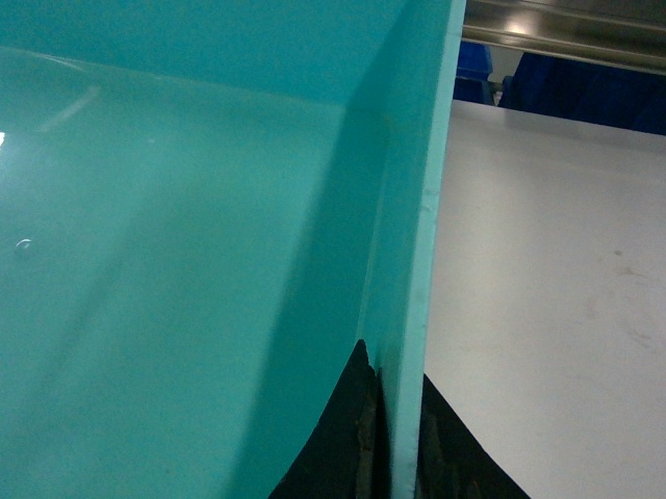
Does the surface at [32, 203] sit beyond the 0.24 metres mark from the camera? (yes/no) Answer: no
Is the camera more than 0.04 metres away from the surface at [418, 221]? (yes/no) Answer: yes
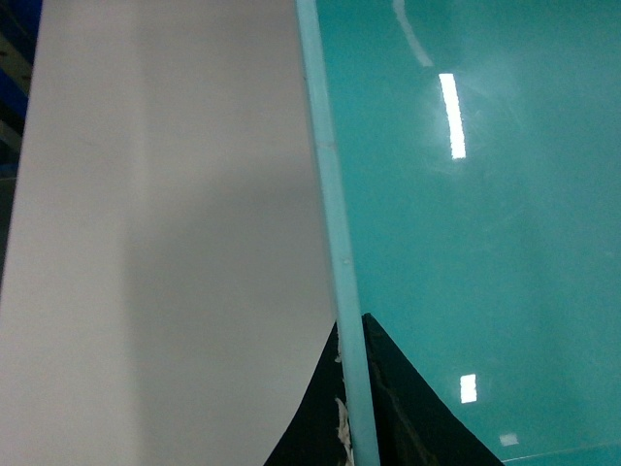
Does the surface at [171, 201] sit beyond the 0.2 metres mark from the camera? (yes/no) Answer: yes
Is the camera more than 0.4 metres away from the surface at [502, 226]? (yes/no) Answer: no
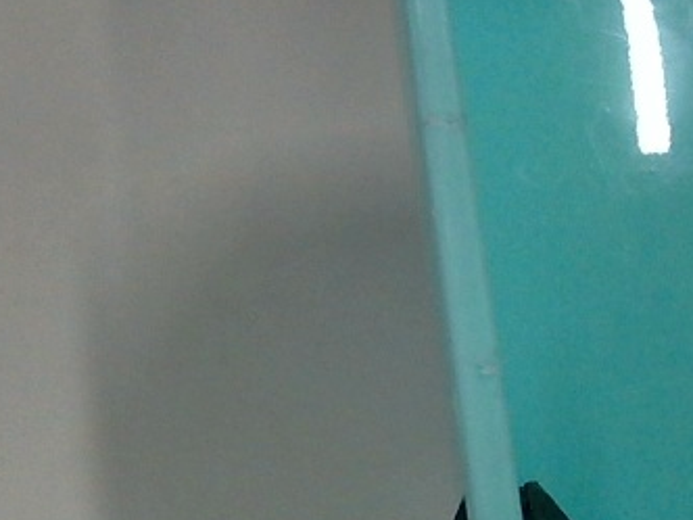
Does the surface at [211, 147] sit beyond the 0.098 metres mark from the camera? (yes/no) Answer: yes
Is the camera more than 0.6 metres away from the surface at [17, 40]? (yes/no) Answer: no
